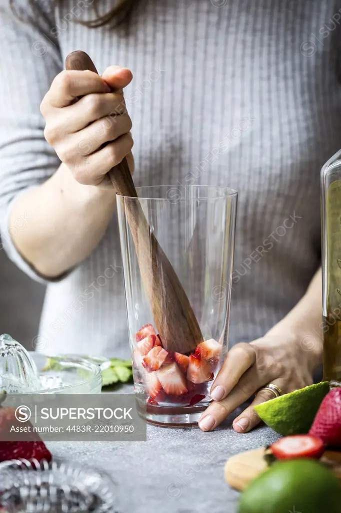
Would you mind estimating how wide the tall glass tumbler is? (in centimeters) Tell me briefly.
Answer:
The tall glass tumbler is approximately 7.9 centimetres in width.
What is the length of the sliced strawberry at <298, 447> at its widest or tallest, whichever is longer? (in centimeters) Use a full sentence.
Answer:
Along its longest axis, the sliced strawberry at <298, 447> measures 3.5 centimetres.
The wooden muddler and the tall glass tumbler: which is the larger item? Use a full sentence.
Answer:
In reality, between the wooden muddler and the tall glass tumbler, the bigger object is the wooden muddler.
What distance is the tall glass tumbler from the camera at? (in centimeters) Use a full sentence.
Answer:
The estimated depth of the tall glass tumbler from the camera is 63.4 centimetres.
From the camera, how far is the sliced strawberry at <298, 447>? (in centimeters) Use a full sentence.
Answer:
The z-distance from the camera to the sliced strawberry at <298, 447> is 55.0 centimetres.
